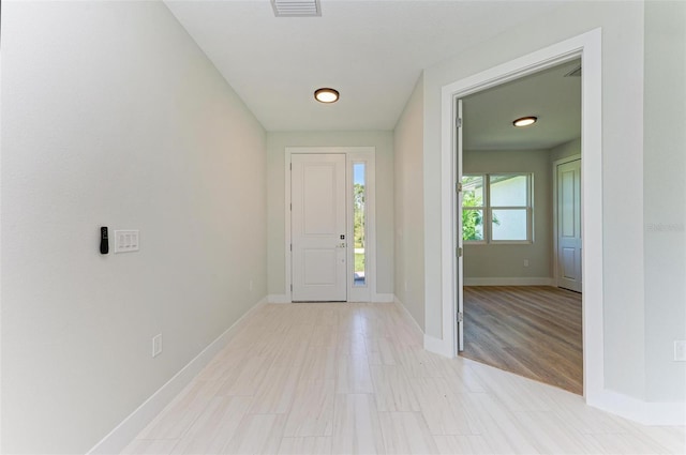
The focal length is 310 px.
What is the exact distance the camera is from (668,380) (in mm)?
1649

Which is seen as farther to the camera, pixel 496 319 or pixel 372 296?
pixel 372 296

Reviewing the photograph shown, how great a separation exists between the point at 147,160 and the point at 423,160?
2.09 m

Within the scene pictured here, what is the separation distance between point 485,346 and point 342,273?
2132 millimetres

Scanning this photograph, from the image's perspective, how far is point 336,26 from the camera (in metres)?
2.10

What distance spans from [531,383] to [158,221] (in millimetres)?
2635

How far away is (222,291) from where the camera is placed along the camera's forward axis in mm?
2795

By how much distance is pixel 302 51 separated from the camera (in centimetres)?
241

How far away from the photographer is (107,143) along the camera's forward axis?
1.43 meters

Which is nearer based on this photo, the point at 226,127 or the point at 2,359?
the point at 2,359

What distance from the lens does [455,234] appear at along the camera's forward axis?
2.52 m

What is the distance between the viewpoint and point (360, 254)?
14.5 ft

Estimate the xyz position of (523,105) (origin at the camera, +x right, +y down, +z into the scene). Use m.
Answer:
(2.16, -1.46, 3.65)

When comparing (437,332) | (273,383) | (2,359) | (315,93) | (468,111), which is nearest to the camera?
(2,359)

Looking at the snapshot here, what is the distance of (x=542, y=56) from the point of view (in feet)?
6.61

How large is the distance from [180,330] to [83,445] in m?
0.81

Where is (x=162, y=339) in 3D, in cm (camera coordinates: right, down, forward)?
(-109, 68, 185)

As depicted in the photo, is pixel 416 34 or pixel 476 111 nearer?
pixel 416 34

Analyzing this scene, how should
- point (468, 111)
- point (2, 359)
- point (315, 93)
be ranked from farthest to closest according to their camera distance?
point (468, 111) → point (315, 93) → point (2, 359)

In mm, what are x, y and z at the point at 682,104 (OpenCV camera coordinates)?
(1781, -647, 1607)

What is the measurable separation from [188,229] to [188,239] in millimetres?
68

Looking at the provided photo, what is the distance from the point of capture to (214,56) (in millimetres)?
2451

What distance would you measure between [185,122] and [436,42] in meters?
1.93
